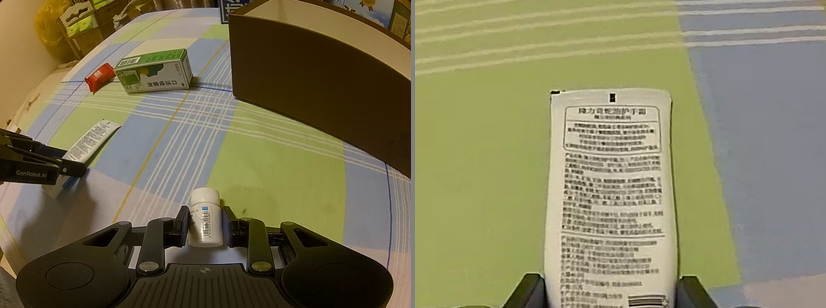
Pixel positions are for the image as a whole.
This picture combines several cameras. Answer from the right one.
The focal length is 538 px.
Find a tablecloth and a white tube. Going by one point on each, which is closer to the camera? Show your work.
Tablecloth: at (454, 168), depth ≈ 19.6 cm
White tube: at (610, 226), depth ≈ 16.9 cm
Compare the depths: 16.9 < 19.6
Closer to the camera: white tube
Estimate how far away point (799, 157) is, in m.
0.196
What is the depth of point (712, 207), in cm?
18.8
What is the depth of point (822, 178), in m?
0.192
